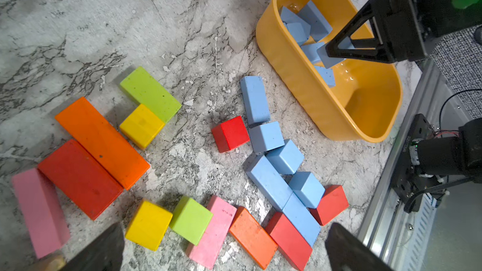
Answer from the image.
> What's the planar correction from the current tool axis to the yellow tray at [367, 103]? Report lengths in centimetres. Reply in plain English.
The in-plane displacement from the gripper axis to the yellow tray at [367, 103] amounts to 24.5 centimetres to the right and 5.0 centimetres down.
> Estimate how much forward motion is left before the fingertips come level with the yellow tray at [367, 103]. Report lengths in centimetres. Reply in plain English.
The axial distance from the jaws to the yellow tray at [367, 103] is 25.5 centimetres.
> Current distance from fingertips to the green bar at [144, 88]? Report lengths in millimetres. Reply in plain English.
Measured at the fingertips, my distance to the green bar at [144, 88] is 159 millimetres.
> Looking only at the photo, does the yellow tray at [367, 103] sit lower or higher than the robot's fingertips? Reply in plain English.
The yellow tray at [367, 103] is higher in the photo.
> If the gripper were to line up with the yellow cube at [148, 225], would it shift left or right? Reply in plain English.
Relative to the end effector, the yellow cube at [148, 225] falls on the left.
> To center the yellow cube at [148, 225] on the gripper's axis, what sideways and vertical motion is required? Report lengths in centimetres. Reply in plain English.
To line the gripper up with the yellow cube at [148, 225] in its own frame, it should move 6.1 centimetres to the left and 6.8 centimetres down.
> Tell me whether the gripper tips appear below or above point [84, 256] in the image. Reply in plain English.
In the image, the gripper tips are above point [84, 256].
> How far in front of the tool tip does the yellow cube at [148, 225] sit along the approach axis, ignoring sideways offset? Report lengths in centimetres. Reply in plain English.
Along the tool axis, the yellow cube at [148, 225] sits beyond the tool tip by 5.3 centimetres.
